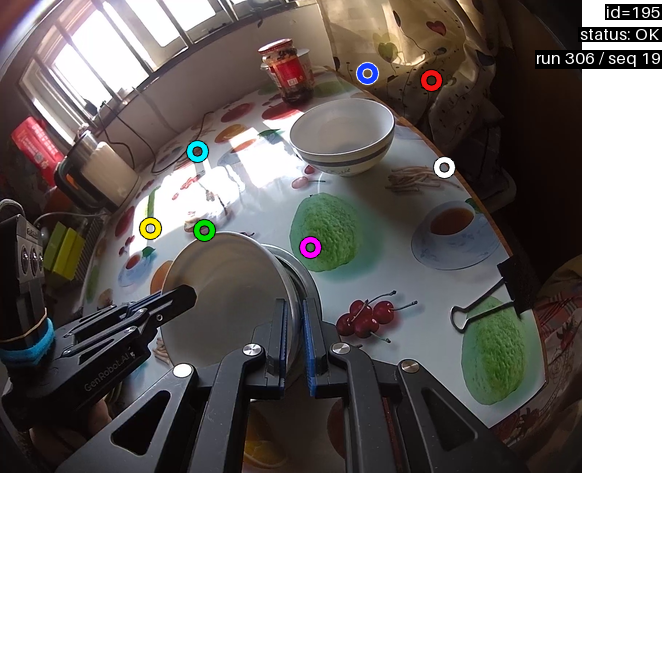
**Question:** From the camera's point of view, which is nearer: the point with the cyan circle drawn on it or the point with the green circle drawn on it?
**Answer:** point with the green circle drawn on it

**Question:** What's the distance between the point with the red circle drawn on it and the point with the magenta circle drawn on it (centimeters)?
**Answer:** 48.6

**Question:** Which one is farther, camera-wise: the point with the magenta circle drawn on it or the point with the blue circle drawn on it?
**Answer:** point with the blue circle drawn on it

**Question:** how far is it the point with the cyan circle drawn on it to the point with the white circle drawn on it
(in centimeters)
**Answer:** 46.3

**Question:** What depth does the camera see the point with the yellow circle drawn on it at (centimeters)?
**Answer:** 35.5

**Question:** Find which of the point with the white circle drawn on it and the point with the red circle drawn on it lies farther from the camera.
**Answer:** point with the red circle drawn on it

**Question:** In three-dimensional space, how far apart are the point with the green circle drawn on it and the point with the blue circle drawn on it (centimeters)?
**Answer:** 49.9

